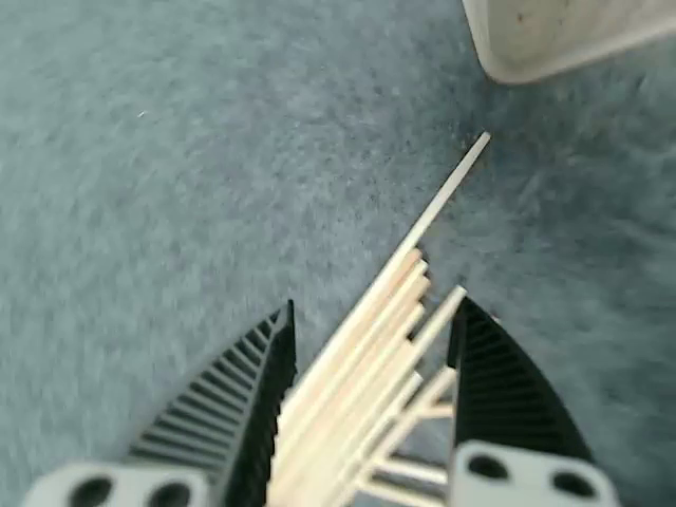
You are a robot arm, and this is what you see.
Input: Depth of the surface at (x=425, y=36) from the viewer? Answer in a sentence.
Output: The depth is 25.5 cm.
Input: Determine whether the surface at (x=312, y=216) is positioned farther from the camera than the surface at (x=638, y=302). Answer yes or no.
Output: yes
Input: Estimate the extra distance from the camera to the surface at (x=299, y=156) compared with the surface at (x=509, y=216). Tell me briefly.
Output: About 3.8 cm.
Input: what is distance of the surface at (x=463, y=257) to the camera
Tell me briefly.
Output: Looks like 24.3 cm.
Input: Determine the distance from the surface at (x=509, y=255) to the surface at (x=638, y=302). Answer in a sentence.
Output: It's about 5.9 cm.
